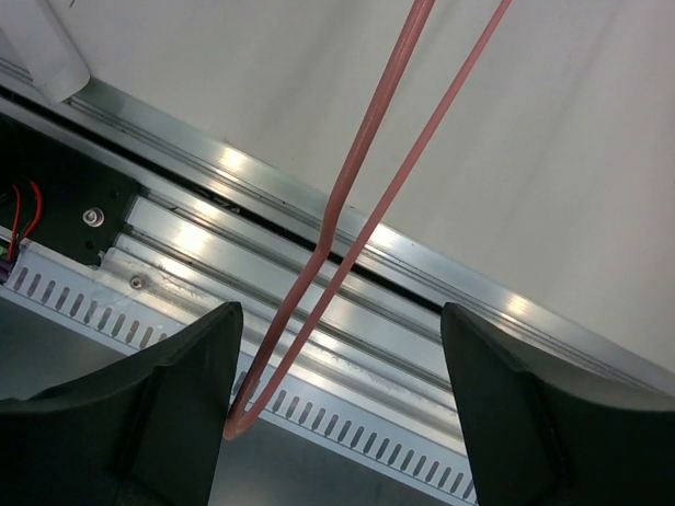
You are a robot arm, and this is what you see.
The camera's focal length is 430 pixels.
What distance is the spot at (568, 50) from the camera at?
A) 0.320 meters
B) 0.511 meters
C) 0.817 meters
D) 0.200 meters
A
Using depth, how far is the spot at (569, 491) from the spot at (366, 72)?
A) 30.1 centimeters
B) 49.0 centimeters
A
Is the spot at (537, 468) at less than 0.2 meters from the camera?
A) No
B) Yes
B
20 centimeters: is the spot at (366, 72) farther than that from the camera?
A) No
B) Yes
B
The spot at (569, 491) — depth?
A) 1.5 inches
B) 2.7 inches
B
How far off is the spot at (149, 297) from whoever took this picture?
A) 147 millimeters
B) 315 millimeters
B
